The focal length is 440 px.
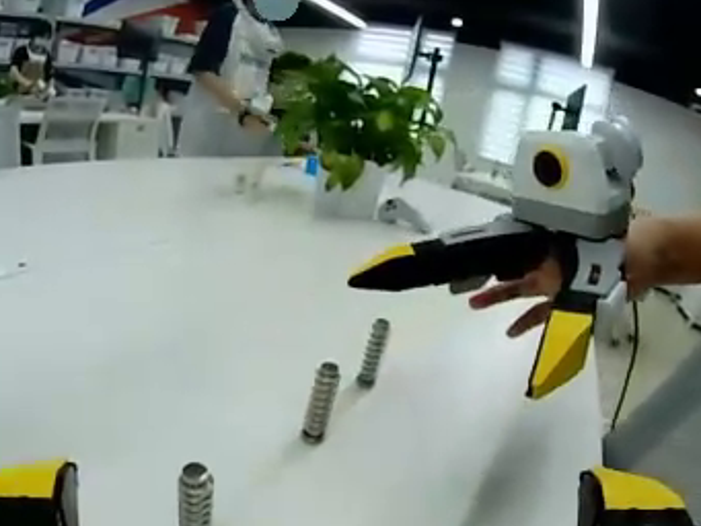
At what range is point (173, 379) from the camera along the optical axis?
11.62 inches

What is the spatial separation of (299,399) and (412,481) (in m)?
0.105

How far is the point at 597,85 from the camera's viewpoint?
4.152 meters

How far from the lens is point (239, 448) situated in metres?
0.246

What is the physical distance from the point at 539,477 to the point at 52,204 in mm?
772

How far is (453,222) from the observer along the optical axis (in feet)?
3.649

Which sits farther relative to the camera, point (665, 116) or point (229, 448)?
point (665, 116)

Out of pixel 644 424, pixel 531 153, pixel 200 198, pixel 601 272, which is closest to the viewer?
pixel 601 272

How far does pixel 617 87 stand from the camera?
158.61 inches

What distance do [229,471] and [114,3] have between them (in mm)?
5733

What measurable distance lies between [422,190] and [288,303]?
1237 mm

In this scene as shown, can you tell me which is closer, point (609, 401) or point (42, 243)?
point (42, 243)

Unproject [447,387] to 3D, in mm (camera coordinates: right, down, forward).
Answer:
(86, 110, 368)

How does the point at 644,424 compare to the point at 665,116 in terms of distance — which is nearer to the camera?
the point at 644,424

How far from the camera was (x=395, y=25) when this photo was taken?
16.116 feet

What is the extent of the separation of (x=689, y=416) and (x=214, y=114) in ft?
4.945

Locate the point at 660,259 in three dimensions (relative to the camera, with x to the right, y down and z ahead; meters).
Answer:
(0.219, -0.003, 0.250)

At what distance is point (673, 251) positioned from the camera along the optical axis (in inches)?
9.78

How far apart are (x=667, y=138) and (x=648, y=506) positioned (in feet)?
17.622

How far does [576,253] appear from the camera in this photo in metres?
0.243

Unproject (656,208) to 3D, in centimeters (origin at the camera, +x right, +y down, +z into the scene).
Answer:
(344.0, -62.4, 398.3)

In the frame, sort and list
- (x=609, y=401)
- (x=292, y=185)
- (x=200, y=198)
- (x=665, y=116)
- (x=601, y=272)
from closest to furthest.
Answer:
(x=601, y=272)
(x=200, y=198)
(x=292, y=185)
(x=609, y=401)
(x=665, y=116)

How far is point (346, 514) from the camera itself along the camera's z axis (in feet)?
0.702
